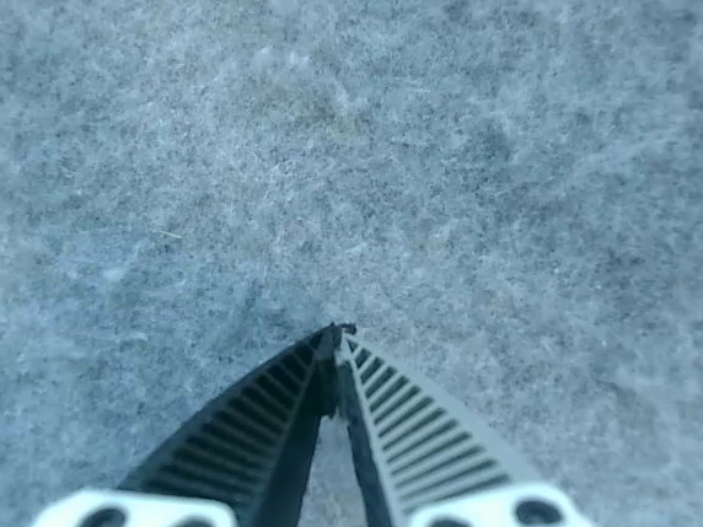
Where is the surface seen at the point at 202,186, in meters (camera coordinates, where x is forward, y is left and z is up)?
(0.142, 0.038, 0.020)

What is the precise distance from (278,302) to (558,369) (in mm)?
68

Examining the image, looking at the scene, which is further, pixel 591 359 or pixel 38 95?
pixel 38 95

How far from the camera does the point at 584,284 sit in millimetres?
131

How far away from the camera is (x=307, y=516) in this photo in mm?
132

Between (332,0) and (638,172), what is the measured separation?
0.286 ft

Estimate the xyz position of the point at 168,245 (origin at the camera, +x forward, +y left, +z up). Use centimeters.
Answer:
(14.2, 4.7, 0.5)

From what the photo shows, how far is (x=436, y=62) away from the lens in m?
0.139

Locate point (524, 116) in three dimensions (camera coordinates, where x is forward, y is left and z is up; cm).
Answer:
(13.6, -4.2, 3.6)

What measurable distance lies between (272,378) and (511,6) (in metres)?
0.107

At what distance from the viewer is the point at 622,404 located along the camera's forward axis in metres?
0.127

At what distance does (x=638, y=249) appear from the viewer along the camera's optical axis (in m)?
0.130

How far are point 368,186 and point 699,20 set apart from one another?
8.9 cm

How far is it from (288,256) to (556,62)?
8.1 centimetres

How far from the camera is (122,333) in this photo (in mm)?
141

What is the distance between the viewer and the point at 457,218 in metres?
0.135

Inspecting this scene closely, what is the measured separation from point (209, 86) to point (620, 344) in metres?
0.119

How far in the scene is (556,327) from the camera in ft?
0.428

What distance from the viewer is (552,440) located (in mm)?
128
